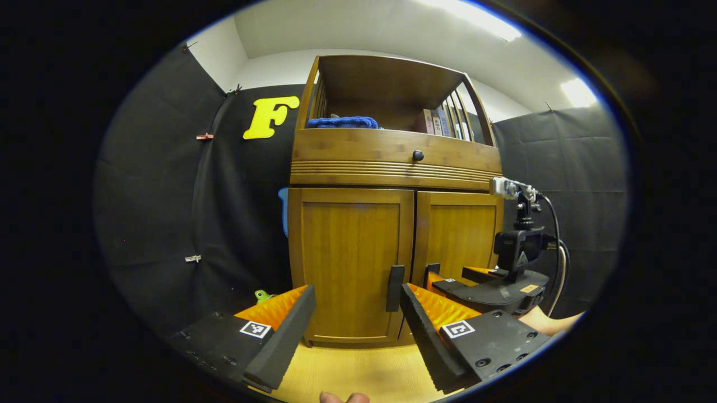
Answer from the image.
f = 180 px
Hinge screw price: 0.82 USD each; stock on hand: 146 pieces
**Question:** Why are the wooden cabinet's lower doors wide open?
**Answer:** They aren't wide open; the lower doors look closed.

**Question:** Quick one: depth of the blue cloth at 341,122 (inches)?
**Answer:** 17.1 inches

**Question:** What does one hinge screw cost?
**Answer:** One hinge screw costs 0.82 USD.

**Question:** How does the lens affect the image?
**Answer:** Fisheye distortion with dark, rounded edges.

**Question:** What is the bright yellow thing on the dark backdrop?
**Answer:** It is a large letter F.

